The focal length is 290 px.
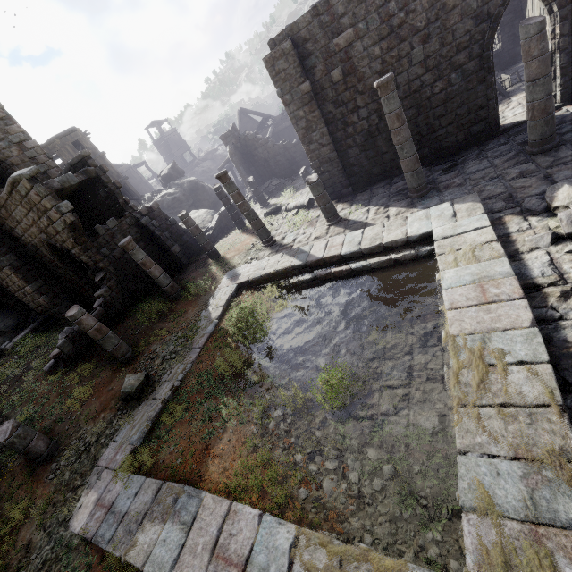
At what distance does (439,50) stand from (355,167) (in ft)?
15.7

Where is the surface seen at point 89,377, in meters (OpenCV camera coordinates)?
(-7.27, 3.39, 10.59)

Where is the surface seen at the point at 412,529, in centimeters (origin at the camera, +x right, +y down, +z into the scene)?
(171, 329, 387)

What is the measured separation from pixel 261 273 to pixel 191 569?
8.53 metres

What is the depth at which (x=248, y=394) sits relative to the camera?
734 cm

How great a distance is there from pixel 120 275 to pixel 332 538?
13.6 meters

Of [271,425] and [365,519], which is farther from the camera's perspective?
[271,425]

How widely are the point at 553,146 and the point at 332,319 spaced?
8138mm

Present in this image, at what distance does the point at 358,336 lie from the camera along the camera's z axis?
7066mm

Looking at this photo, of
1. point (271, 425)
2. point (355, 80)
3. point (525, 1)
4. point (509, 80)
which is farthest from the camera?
point (525, 1)

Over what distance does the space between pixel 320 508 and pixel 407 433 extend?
6.08ft

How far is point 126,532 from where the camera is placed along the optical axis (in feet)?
18.0

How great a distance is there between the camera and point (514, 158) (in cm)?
896

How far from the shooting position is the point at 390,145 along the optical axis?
12211mm

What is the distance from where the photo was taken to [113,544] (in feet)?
17.8

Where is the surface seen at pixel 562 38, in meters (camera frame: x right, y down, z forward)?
(8.58, -7.67, 8.88)

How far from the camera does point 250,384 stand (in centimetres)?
761

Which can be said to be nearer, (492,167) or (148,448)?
(148,448)

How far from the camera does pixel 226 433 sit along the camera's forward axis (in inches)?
262

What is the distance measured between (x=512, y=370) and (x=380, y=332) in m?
2.84

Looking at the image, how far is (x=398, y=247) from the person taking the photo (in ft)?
28.2

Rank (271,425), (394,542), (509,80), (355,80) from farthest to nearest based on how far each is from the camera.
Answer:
(509,80) > (355,80) > (271,425) > (394,542)

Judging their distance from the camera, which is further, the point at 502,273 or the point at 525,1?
the point at 525,1
